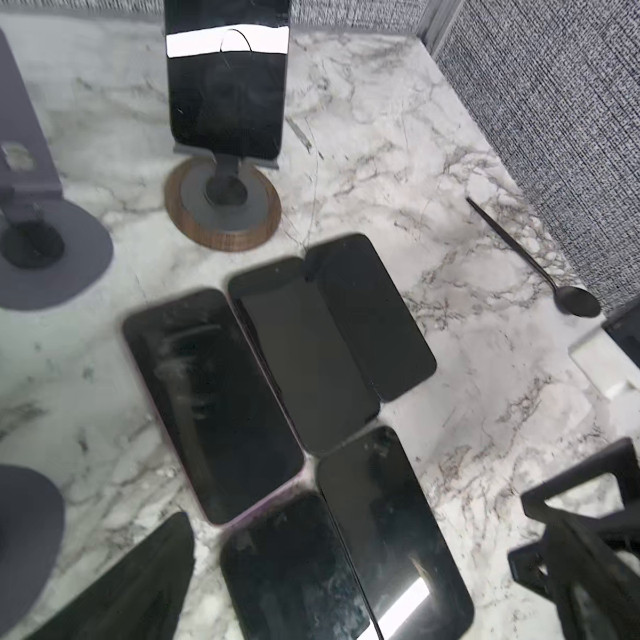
- fingertips to the phone stand at (222, 201): 5 inches left, 2 inches up, 10 inches forward
- closer to TCP (the black spoon at (574, 301)/the dark phone at (232, 438)): The dark phone
